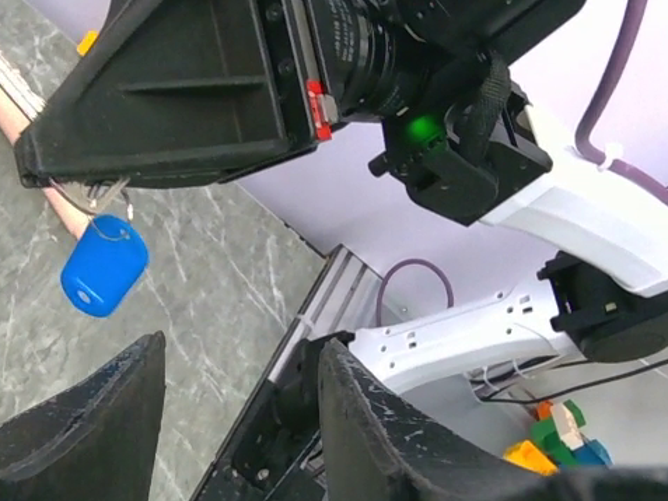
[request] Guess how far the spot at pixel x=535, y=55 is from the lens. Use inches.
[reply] The depth is 26.6 in.
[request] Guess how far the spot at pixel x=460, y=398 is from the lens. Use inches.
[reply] The depth is 35.4 in.
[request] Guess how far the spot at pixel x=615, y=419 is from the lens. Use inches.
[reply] The depth is 46.2 in.
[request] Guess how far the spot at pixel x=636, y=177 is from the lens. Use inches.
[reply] The depth is 15.6 in.
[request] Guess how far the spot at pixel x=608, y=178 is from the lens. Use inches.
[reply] The depth is 14.9 in.
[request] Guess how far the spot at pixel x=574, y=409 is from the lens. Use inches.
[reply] The depth is 38.4 in.
